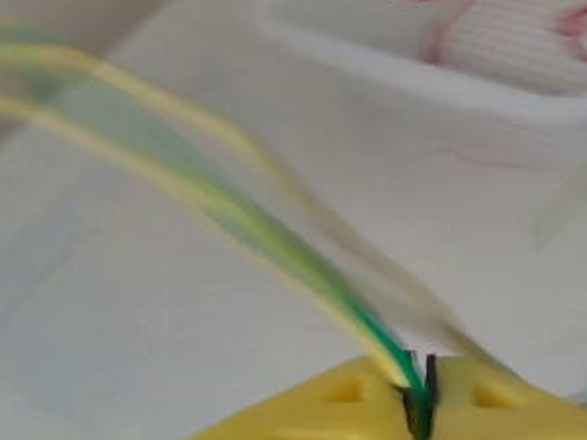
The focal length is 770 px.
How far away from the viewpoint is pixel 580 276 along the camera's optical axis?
360mm

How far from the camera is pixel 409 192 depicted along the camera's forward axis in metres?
0.449

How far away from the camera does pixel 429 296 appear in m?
0.398

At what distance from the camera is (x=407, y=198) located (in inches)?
17.62

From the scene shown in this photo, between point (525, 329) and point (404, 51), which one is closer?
point (525, 329)

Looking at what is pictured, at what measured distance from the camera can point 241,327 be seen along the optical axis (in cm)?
45.1

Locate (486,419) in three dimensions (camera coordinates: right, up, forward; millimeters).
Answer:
(19, -19, 76)

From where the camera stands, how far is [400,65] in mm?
353

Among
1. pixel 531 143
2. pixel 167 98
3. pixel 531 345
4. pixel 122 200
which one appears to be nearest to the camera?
pixel 531 345

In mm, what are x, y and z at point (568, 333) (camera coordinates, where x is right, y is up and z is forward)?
(126, -53, 347)

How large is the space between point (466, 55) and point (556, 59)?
2.51 inches

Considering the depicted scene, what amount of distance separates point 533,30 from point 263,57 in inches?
9.09

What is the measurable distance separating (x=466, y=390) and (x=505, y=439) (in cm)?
1.1

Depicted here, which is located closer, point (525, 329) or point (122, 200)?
point (525, 329)

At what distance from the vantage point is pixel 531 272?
375 millimetres

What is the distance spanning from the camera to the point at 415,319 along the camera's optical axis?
0.394 metres

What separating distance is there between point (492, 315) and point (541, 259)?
38 millimetres
